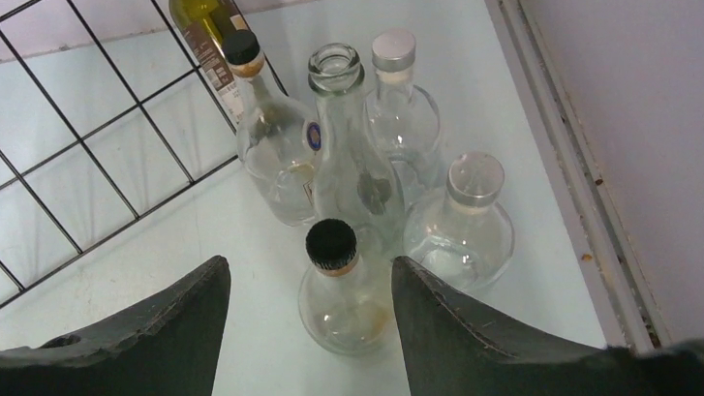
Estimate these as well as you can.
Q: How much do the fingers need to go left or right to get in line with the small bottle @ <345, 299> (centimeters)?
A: right 2.4
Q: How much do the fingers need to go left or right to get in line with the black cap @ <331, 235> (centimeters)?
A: right 1.2
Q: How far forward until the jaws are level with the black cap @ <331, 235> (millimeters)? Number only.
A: 56
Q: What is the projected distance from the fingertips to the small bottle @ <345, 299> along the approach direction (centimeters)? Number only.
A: 5.3
